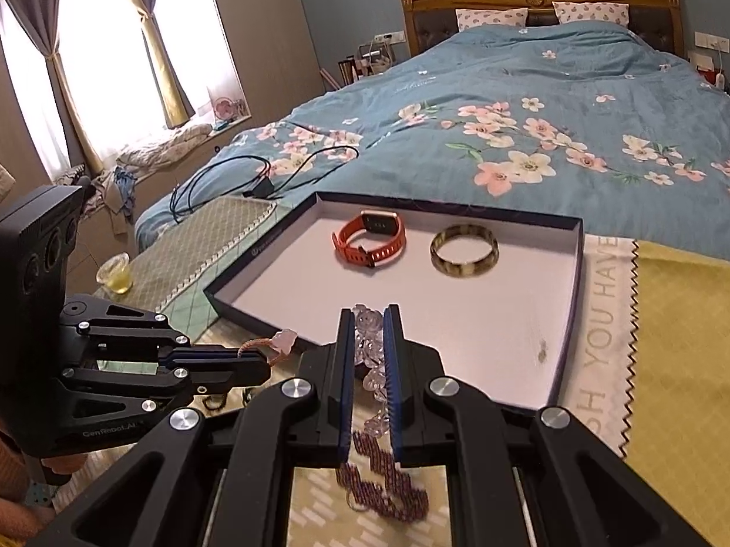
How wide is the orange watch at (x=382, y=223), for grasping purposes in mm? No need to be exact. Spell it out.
sixty-eight millimetres
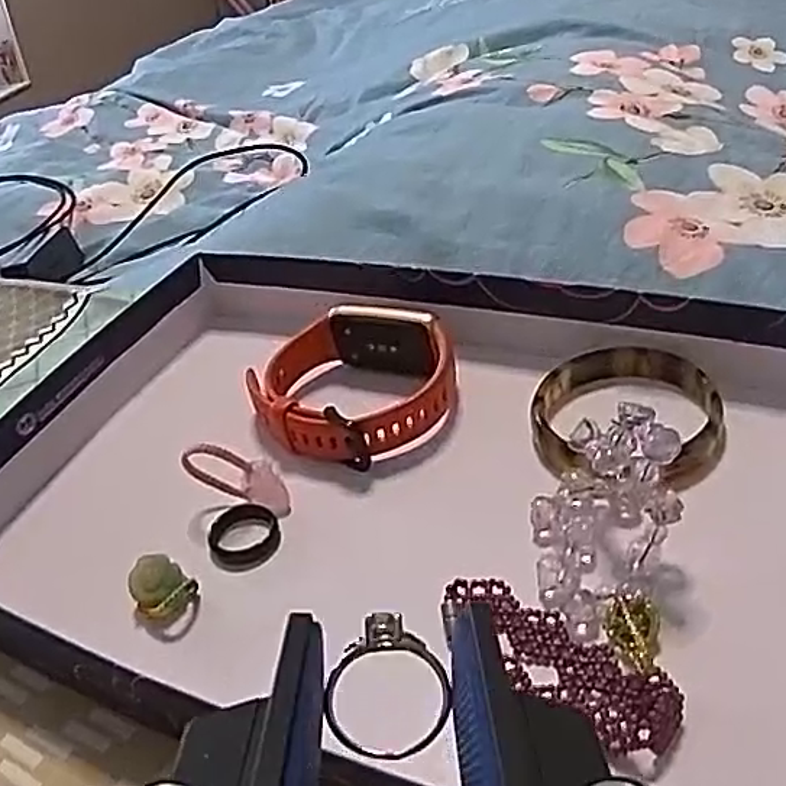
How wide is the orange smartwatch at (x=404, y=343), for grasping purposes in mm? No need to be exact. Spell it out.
sixty-nine millimetres
